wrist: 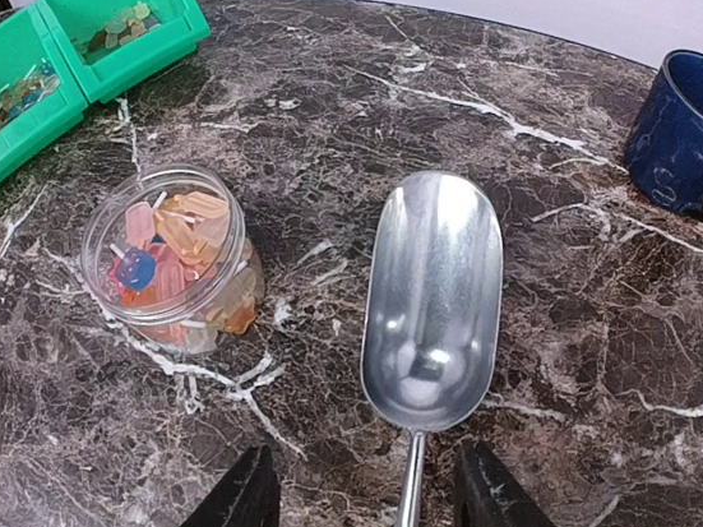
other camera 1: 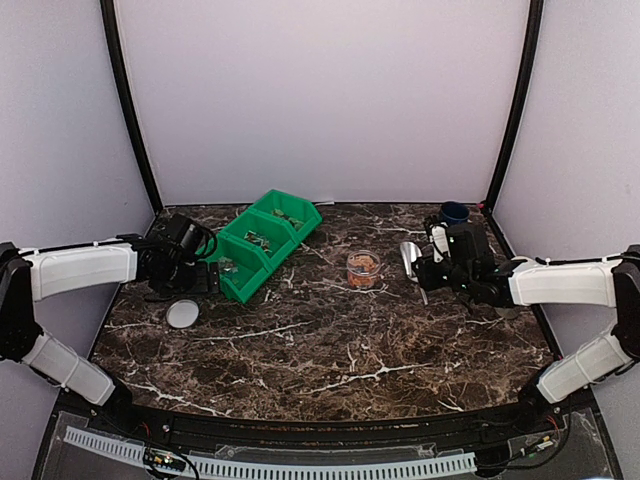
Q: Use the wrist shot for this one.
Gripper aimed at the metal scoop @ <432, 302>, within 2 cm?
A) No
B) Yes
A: A
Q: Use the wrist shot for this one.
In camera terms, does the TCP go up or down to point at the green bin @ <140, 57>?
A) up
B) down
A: A
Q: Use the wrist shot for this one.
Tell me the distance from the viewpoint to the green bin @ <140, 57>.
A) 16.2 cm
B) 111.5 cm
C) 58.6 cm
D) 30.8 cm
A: D
